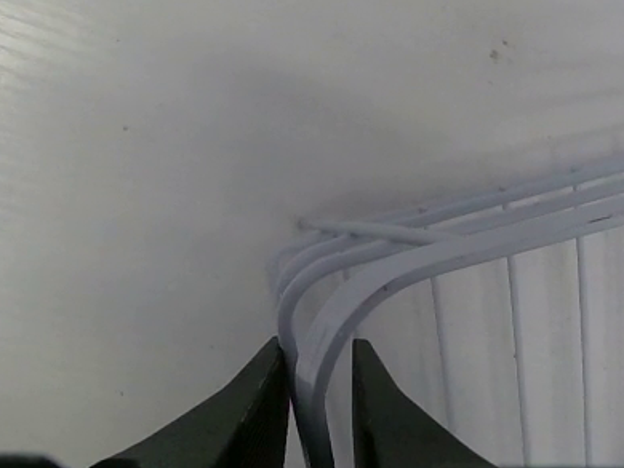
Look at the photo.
The estimated distance from the rack at pixel (604, 301) to pixel (98, 173) is eight inches.
From where the picture was taken, the rack at pixel (604, 301) is about ten inches away.
The camera depth at pixel (541, 206) is nine inches.
Pixel (178, 39) is at a depth of seven inches.
From the viewpoint of this photo, pixel (189, 95) is seven inches away.
